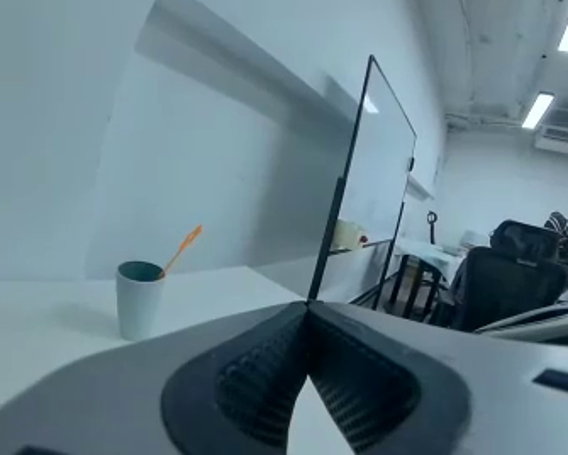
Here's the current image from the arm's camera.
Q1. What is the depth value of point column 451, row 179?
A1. 402.6cm.

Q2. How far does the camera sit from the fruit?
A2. This photo doesn't show any fruit.

